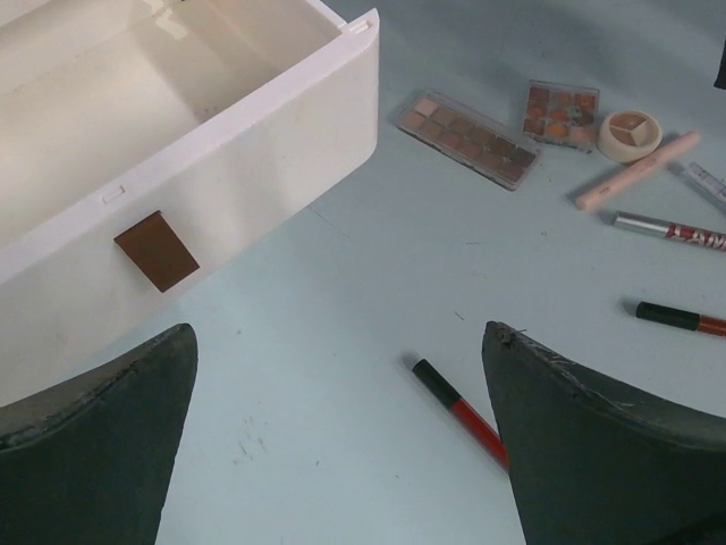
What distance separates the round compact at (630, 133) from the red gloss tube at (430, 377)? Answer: 28.5 centimeters
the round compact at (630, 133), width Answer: 5.1 centimeters
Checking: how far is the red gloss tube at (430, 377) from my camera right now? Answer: 35.2 centimeters
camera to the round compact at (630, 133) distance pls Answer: 42.6 centimeters
